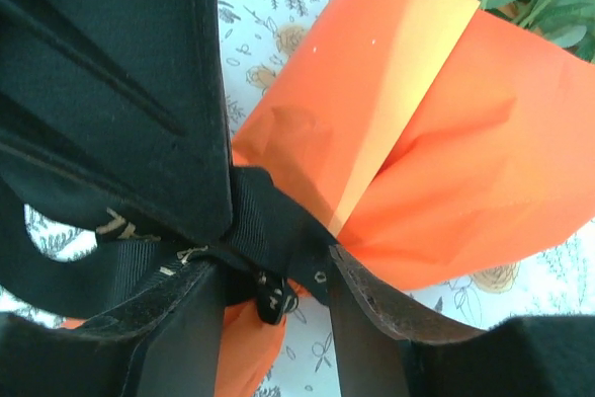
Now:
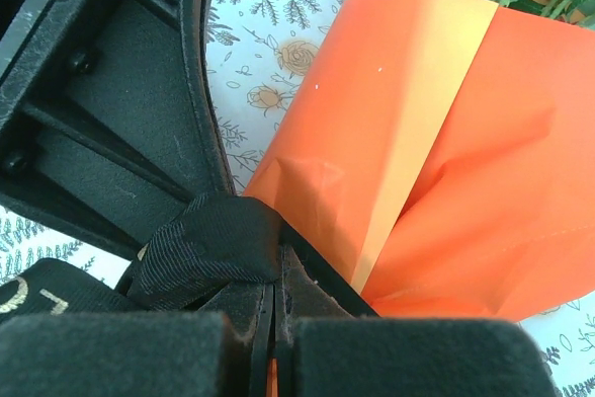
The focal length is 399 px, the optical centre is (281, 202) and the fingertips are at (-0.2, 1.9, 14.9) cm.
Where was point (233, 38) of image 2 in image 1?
[234, 16]
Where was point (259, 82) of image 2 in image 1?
[258, 62]
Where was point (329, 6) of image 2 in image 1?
out of view
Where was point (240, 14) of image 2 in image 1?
out of view
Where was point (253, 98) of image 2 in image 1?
[252, 77]
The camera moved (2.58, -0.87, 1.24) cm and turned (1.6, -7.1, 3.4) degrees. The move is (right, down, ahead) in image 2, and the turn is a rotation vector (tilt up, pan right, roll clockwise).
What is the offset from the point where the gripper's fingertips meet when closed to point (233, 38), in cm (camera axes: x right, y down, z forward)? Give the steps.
Same point in image 1: (234, 16)
Lens distortion: small
Corrected for the turn = (234, 16) rotated by (-1.6, 7.1, -3.4) degrees = (274, 32)
Disparity in x = 274 - 233 = 41 px
Pixels from centre = 274 - 281 = -7 px
Depth = (focal length × move right - pixels from centre × move ahead) / disparity = (399 × 2.58 - (-7) × 1.24) / 41 = (1029.42 - (-8.68)) / 41 = 1038.1 / 41 = 25.3 cm
Right of the camera = (x - centre x) × depth / focal length = (233 - 281) × 25.3 / 399 = -3.0 cm
Down from the camera = (y - centre y) × depth / focal length = (38 - 202) × 25.3 / 399 = -10.4 cm
Offset = (right, down, depth) - fingertips = (-3.0, -10.4, 25.3) - (-0.2, 1.9, 14.9) = (-2.8, -12.3, 10.4) cm
Is that point where the fingertips would close? no
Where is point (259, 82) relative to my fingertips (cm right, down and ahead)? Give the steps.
Same point in image 1: (258, 62)
Lens distortion: small
Corrected for the turn = (258, 62) rotated by (-1.6, 7.1, -3.4) degrees = (300, 75)
Disparity in x = 300 - 259 = 41 px
Pixels from centre = 300 - 281 = 19 px
Depth = (focal length × move right - pixels from centre × move ahead) / disparity = (399 × 2.58 - 19 × 1.24) / 41 = (1029.42 - 23.56) / 41 = 1005.86 / 41 = 24.5 cm
Right of the camera = (x - centre x) × depth / focal length = (259 - 281) × 24.5 / 399 = -1.4 cm
Down from the camera = (y - centre y) × depth / focal length = (82 - 202) × 24.5 / 399 = -7.4 cm
Offset = (right, down, depth) - fingertips = (-1.4, -7.4, 24.5) - (-0.2, 1.9, 14.9) = (-1.2, -9.3, 9.6) cm
Is that point where the fingertips would close? no
